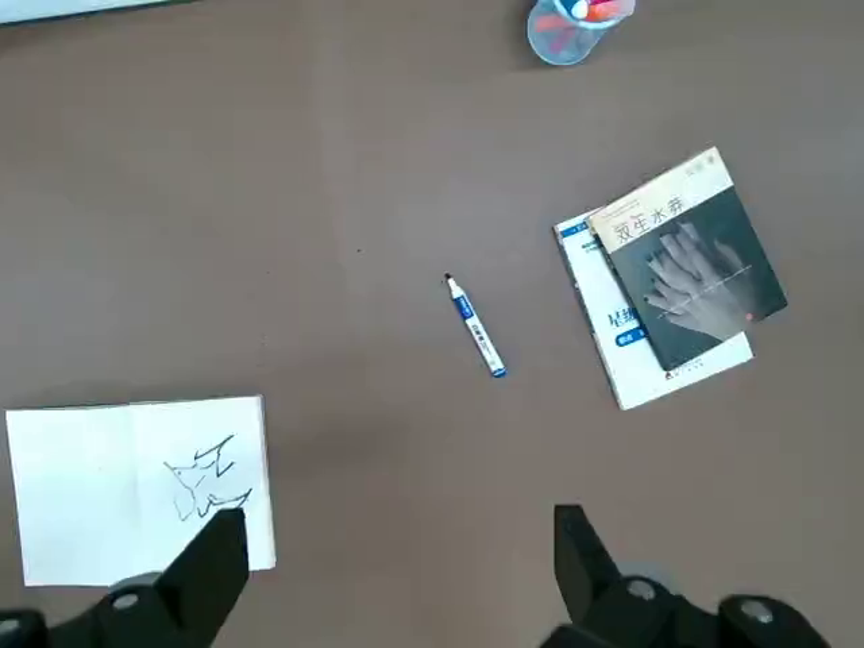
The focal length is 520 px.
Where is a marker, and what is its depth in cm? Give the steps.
Location: (474, 327)
Edges: (448, 275), (501, 376)
Apparent size = sqrt((501 - 448)**2 + (376 - 275)**2) = 114 px
Actual size ~ 13.6 cm
Depth = focal length * actual size / apparent size = 520 * 13.6 / 114 = 62.0 cm
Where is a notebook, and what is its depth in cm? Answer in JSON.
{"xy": [134, 493], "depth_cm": 60.4}
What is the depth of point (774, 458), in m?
0.653
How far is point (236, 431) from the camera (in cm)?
60.8
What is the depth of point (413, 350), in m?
0.622
